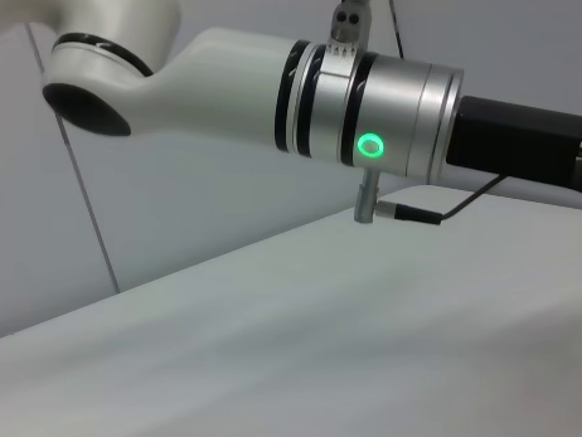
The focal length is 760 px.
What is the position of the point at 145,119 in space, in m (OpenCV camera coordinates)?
(-0.082, -0.056, 0.431)

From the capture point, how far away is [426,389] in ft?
1.547

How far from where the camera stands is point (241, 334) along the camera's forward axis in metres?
0.629

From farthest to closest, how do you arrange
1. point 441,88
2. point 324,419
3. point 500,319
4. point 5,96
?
point 5,96 > point 500,319 > point 324,419 > point 441,88

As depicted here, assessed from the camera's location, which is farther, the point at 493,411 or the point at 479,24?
the point at 479,24

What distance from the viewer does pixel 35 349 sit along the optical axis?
72.1cm

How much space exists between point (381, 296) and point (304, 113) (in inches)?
10.50

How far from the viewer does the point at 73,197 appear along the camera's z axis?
0.819 meters

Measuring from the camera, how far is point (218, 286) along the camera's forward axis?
767mm

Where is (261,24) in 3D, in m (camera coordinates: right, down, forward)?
(-0.034, -0.220, 0.872)

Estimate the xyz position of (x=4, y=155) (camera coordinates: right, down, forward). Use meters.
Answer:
(-0.297, -0.065, 0.786)

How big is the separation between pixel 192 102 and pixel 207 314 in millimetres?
314

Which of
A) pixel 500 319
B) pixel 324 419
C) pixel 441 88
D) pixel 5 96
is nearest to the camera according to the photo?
pixel 441 88

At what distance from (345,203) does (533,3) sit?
321mm

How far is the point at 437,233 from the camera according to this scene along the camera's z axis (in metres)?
0.756

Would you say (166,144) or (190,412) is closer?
(190,412)

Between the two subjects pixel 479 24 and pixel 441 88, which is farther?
pixel 479 24

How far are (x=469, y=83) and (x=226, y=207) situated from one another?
303 mm

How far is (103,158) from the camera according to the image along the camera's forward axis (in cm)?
82.8

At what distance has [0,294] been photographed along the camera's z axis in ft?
2.627

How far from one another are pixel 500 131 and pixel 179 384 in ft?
0.986

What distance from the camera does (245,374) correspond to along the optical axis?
0.553 metres

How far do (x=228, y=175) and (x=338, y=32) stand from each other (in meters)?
0.476
